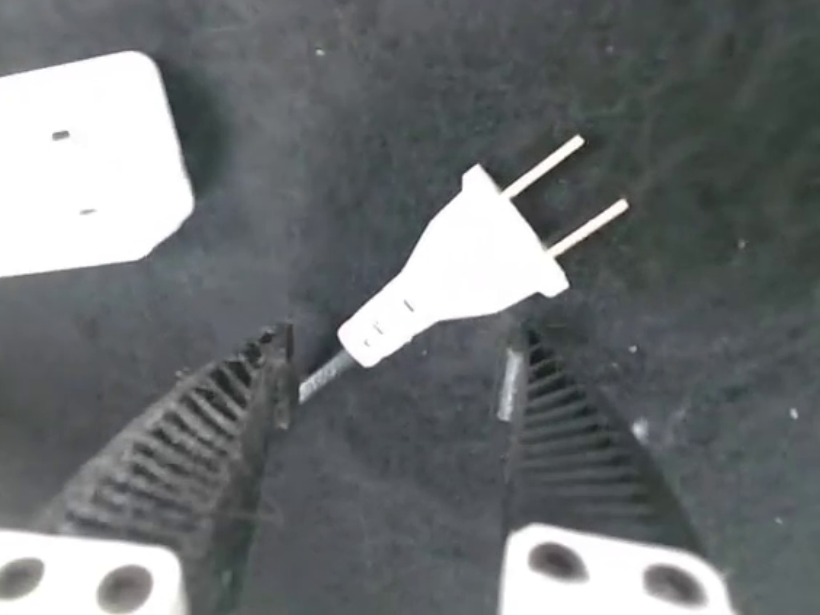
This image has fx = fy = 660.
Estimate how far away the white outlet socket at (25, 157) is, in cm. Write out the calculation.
Physical span: about 3.0 cm
Opposite edges: (9, 75), (49, 270)
Span in pixels = sqrt((49 - 9)^2 + (270 - 75)^2) = 199 px
Depth = focal length * physical span / span in pixels = 660 * 3.0 / 199 = 9.9 cm
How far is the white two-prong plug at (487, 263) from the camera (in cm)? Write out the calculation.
Physical span: about 2.0 cm
Opposite edges: (433, 220), (527, 296)
Span in pixels = sqrt((527 - 433)^2 + (296 - 220)^2) = 121 px
Depth = focal length * physical span / span in pixels = 660 * 2.0 / 121 = 10.9 cm
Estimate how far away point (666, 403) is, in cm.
12.5
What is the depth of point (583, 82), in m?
0.102
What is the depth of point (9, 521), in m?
0.161
